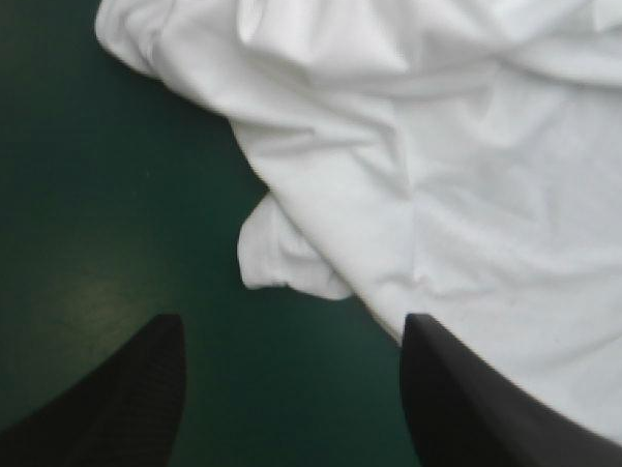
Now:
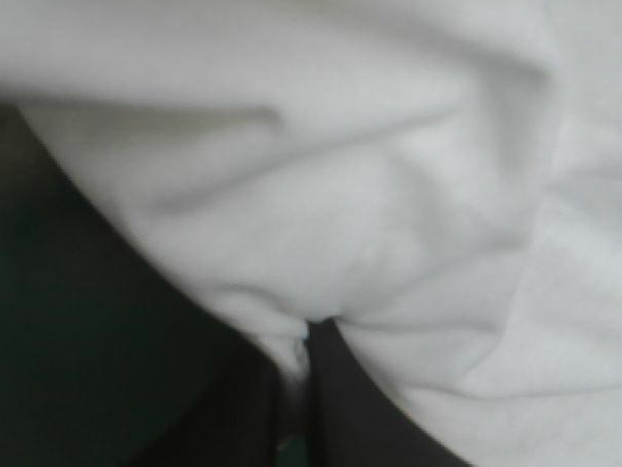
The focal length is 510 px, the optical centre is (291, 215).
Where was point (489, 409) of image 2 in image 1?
[413, 294]
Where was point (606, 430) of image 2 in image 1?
[479, 319]
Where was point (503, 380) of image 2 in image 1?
[417, 275]
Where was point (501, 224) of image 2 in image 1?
[409, 198]
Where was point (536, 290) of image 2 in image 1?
[431, 234]
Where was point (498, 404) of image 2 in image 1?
[418, 292]
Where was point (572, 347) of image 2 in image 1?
[450, 264]
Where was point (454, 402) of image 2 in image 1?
[396, 286]
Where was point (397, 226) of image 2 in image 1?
[366, 192]
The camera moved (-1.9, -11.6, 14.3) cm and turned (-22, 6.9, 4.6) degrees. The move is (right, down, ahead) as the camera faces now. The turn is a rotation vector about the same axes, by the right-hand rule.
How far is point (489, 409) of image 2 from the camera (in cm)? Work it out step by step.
Match in image 1: (413, 294)
Lens distortion: small
Corrected for the turn = (413, 294) rotated by (22, -6.9, -4.6) degrees = (348, 88)
Parallax in y = 88 - 409 = -321 px
Pixels from centre = 88 - 215 = -127 px
Depth = (focal length * move down - pixels from centre * move ahead) / parallax = (510 * (-11.6) - (-127) * 14.3) / (-321) = (-5916 - (-1816.1)) / (-321) = -4099.9 / (-321) = 12.8 cm
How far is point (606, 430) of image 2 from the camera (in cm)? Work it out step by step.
Match in image 1: (479, 319)
Lens distortion: small
Corrected for the turn = (479, 319) rotated by (22, -6.9, -4.6) degrees = (411, 108)
Parallax in y = 108 - 430 = -322 px
Pixels from centre = 108 - 215 = -107 px
Depth = (focal length * move down - pixels from centre * move ahead) / parallax = (510 * (-11.6) - (-107) * 14.3) / (-322) = (-5916 - (-1530.1)) / (-322) = -4385.9 / (-322) = 13.6 cm
